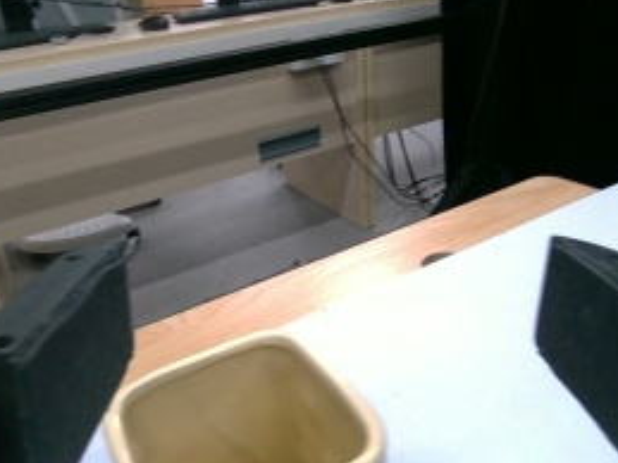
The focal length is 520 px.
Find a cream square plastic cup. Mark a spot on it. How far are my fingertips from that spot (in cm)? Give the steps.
Where the fingertips would meet: pixel (326, 270), depth ~ 11.4 cm
Cream square plastic cup: pixel (244, 433), depth ~ 23.2 cm
Forward = object depth - fingertip depth = 23.2 - 11.4 = 11.8 cm
Right of the fingertips ~ -2.7 cm
Down from the fingertips ~ 8.1 cm
Straight-line distance = sqrt(forward**2 + right**2 + down**2) = sqrt(11.8**2 + (-2.7)**2 + 8.1**2) = 14.6 cm
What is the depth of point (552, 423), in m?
0.294
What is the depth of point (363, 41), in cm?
116.0
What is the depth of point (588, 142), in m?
1.389
